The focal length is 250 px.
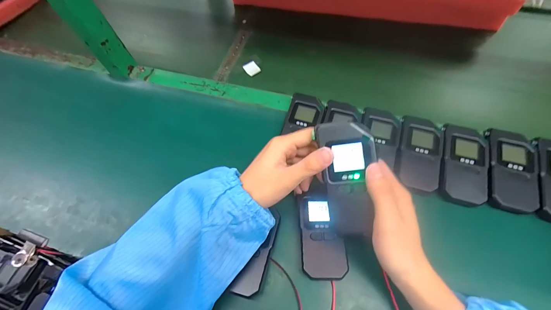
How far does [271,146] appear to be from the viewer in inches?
10.85

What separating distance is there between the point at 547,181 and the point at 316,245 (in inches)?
12.52

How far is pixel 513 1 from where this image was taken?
16.54 inches

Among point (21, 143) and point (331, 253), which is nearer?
point (331, 253)

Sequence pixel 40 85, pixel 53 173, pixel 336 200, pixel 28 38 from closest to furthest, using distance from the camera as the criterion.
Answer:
pixel 336 200 < pixel 53 173 < pixel 40 85 < pixel 28 38

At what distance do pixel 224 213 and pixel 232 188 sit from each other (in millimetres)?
28

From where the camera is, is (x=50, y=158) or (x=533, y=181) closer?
(x=533, y=181)

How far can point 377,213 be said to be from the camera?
23.9cm

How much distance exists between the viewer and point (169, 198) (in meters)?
0.289

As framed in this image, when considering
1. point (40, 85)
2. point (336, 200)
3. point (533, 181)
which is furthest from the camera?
point (40, 85)

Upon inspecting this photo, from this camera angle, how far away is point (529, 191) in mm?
321

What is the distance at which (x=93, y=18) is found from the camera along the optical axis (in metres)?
0.378

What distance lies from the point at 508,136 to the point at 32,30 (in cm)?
91.2

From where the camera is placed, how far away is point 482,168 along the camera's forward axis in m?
0.337

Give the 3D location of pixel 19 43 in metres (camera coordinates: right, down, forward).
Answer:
(-0.542, -0.237, 0.521)

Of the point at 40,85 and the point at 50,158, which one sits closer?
the point at 50,158

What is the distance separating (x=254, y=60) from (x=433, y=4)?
0.363m

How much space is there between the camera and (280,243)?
0.340 metres

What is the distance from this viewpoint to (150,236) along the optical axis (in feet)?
0.907

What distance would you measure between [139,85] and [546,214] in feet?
2.149

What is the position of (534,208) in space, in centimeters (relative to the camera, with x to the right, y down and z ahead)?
(33.0, 6.8, 31.3)

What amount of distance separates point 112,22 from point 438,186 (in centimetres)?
73.4

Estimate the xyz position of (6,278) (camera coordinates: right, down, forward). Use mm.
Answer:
(-442, 202, 403)
